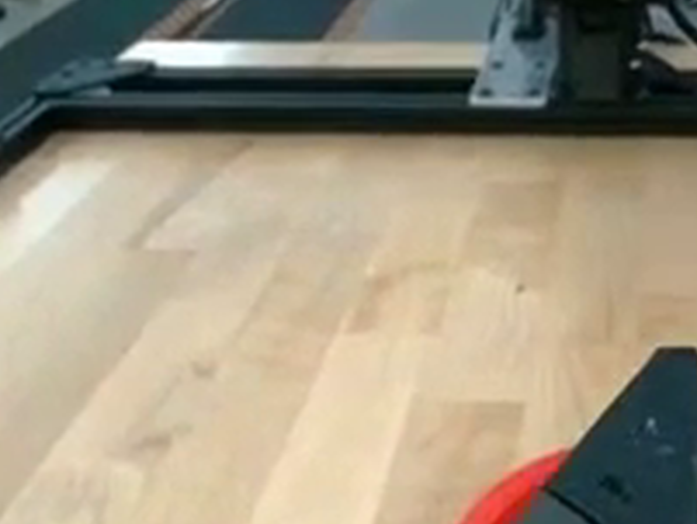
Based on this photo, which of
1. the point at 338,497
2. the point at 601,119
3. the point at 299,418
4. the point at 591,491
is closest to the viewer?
the point at 591,491

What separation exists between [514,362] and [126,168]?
0.331 m

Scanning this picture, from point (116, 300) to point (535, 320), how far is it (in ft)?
0.694

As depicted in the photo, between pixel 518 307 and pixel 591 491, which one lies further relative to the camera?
pixel 518 307

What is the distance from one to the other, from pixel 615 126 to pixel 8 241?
362 mm

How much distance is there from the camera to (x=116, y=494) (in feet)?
1.526

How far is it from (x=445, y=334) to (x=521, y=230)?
0.107 metres

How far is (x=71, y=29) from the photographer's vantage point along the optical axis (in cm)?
383.9

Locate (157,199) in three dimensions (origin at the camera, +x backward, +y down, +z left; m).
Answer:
(-0.694, -0.037, 0.107)

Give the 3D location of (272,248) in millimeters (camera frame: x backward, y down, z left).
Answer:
(-626, -8, 38)

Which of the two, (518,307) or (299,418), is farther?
(518,307)

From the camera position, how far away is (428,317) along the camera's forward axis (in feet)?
1.792

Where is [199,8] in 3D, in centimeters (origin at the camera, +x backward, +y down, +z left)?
(-373.7, -81.1, 45.5)

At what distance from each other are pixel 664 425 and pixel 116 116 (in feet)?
2.425

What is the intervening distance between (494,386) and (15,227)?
0.323 meters

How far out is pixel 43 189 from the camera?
726mm

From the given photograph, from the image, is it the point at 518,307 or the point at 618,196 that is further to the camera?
the point at 618,196

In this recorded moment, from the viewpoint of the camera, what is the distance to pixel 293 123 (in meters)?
0.765

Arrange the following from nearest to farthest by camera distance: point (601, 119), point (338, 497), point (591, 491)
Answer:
point (591, 491) < point (338, 497) < point (601, 119)

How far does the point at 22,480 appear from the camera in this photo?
0.480 meters

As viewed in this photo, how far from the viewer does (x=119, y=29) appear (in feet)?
12.438

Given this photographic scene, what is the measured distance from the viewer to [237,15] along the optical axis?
367.1 centimetres

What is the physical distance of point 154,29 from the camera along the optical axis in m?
3.749
